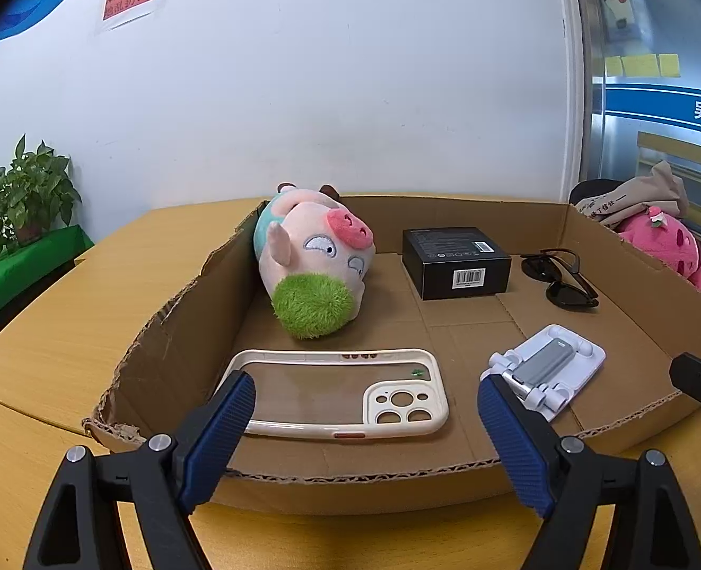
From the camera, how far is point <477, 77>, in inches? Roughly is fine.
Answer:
About 29 in
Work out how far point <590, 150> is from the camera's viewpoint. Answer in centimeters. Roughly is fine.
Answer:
About 78 cm
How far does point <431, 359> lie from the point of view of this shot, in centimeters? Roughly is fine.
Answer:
About 22 cm
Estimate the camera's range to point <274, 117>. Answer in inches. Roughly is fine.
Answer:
About 30 in
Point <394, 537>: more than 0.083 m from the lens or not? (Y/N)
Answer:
Y
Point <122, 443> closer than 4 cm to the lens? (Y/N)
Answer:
N
